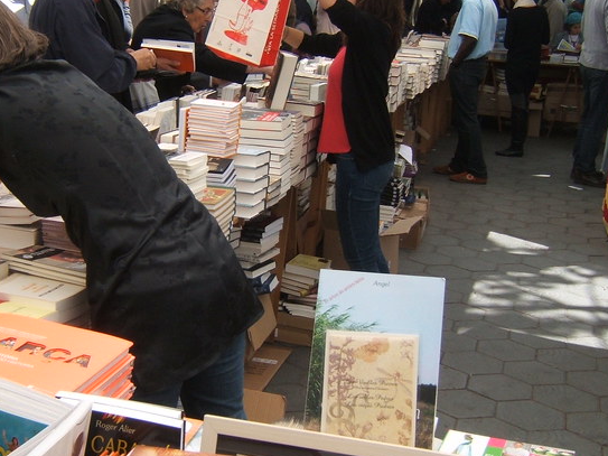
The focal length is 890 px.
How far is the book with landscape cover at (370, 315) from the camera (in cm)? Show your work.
Endpoints: (430, 277), (415, 446)
True size ≈ 30.3 cm
Size in the image = √((430 - 415)² + (446 - 277)²) = 170 px
Distance from the camera = focal length · true size / size in the image = 890 · 30.3 / 170 = 158.6 cm
